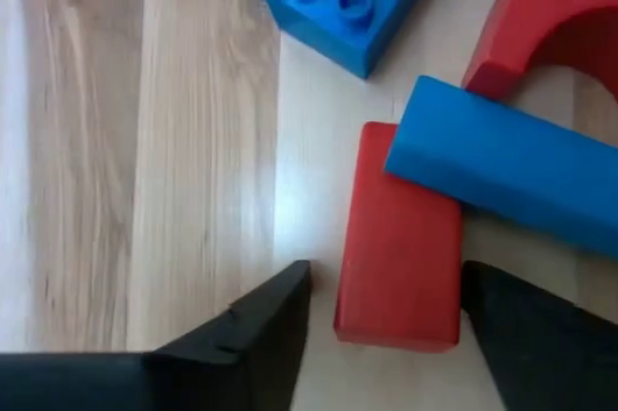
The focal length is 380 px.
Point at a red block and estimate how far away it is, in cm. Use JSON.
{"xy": [399, 290], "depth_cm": 8.3}
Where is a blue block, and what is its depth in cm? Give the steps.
Location: (484, 153)
Edges: (534, 227), (571, 131)
Apparent size = √((571 − 534)² + (227 − 131)²) = 103 px
Actual size ≈ 2.2 cm
Depth = focal length × actual size / apparent size = 380 × 2.2 / 103 = 8.1 cm
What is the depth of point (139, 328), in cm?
11.0
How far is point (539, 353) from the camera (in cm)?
7.1
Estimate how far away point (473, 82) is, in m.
0.09
